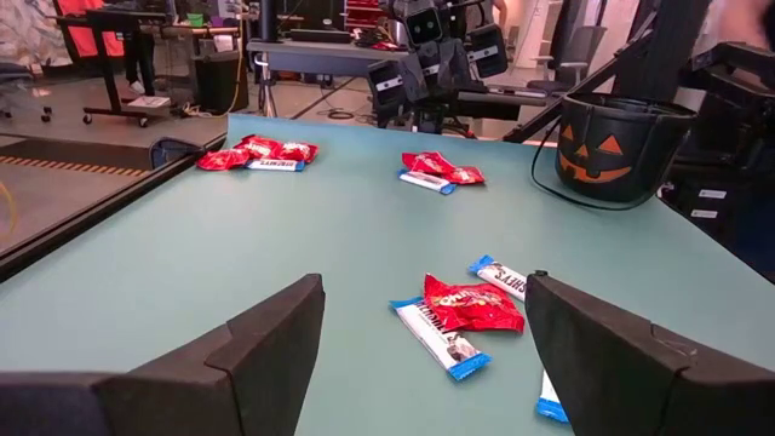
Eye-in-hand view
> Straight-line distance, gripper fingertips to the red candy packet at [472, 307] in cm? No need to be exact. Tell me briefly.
The distance from the fingertips to the red candy packet at [472, 307] is 23 centimeters.
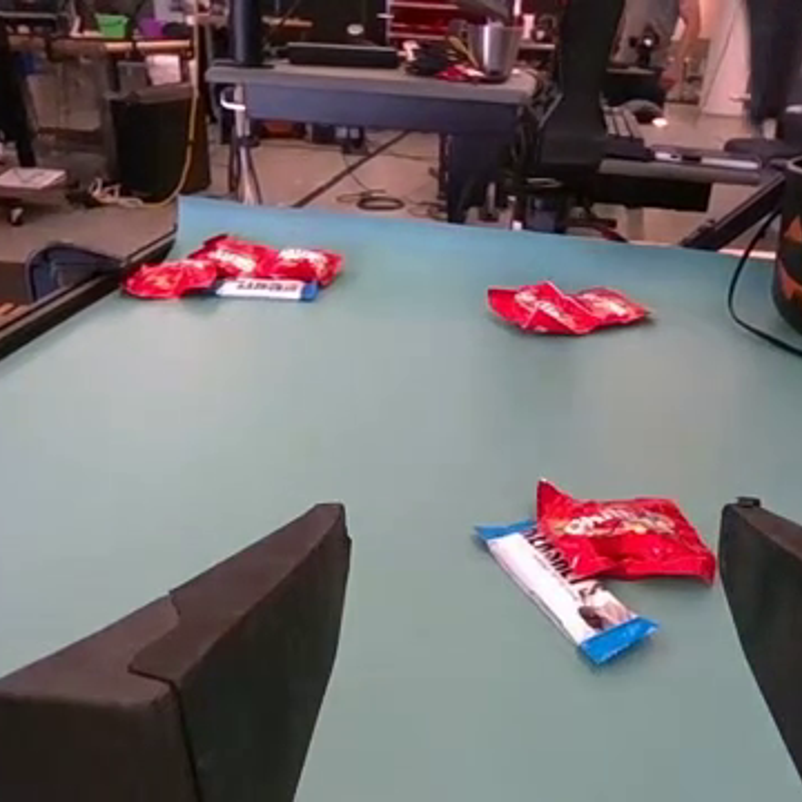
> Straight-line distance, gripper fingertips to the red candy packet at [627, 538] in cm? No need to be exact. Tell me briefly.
The distance from the fingertips to the red candy packet at [627, 538] is 24 centimeters.
